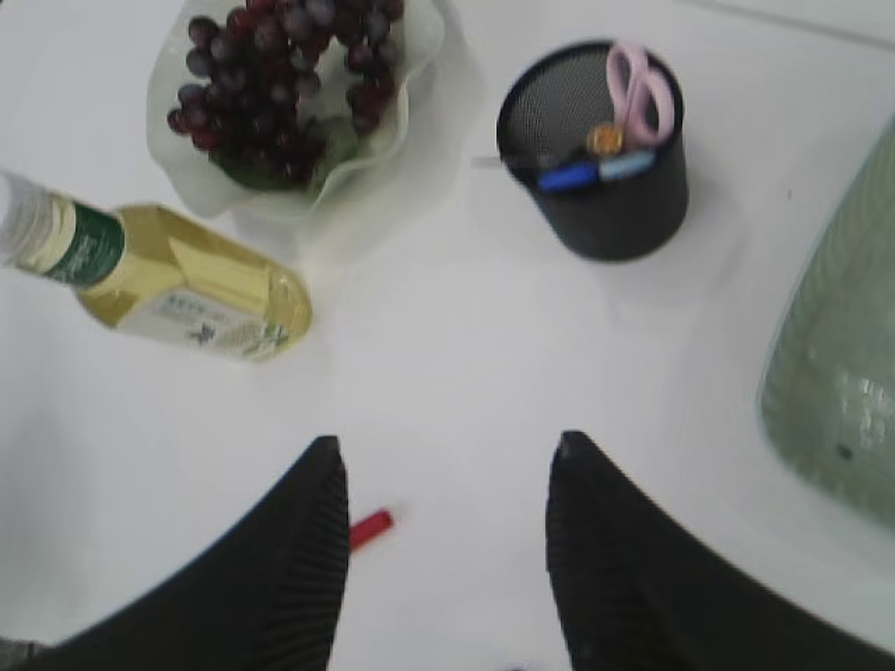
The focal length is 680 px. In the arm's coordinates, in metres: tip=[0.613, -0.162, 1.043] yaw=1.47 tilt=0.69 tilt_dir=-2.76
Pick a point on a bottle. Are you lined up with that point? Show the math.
Bottle: pixel (147, 271)
Spot straight below the gripper: (614, 436)
Gap right in the image ≈ -0.204 m
Gap up in the image ≈ 0.081 m
Image right, in the arm's axes = (cos(yaw), sin(yaw)) = (cos(1.47), sin(1.47)) = (0.101, 0.995)
Image up, in the arm's axes = (-sin(yaw), cos(yaw)) = (-0.995, 0.101)
Move = gap right × image right + gap up × image up = -0.204 × (0.101, 0.995) + 0.081 × (-0.995, 0.101) = (-0.101, -0.195) m
Goal = tip + move = (0.613, -0.162) + (-0.101, -0.195) = (0.512, -0.357) m
Distance to move = √((-0.101)² + (-0.195)²) = 0.220 m
Lined up (within 0.02 m)? 0.220 ≥ 0.02, so no
